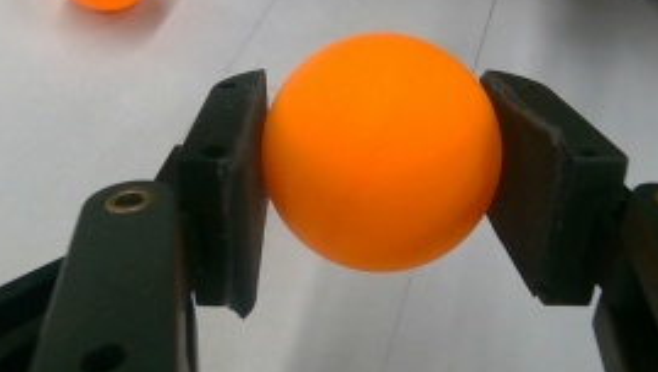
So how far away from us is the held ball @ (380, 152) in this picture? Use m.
approximately 0.071 m
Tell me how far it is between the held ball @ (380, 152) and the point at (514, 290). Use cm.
approximately 12.7 cm
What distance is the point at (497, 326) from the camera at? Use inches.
approximately 6.8 in
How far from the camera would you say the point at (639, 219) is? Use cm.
approximately 7.0 cm
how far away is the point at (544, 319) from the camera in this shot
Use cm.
approximately 17.5 cm
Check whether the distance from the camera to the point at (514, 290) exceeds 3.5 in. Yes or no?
yes
